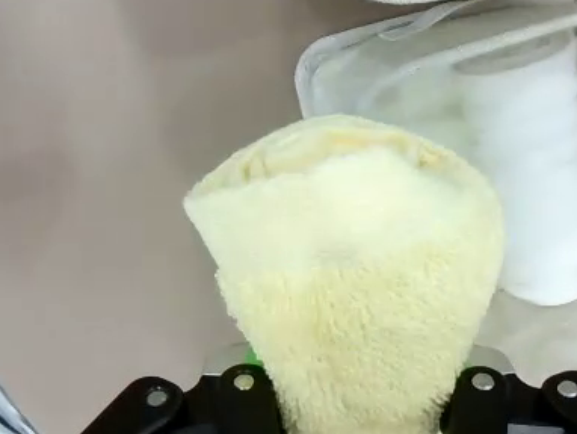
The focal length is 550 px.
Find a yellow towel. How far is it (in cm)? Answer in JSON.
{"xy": [354, 236], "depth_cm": 10.4}
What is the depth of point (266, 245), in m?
0.107
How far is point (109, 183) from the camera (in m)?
0.337
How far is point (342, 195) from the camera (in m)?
0.105
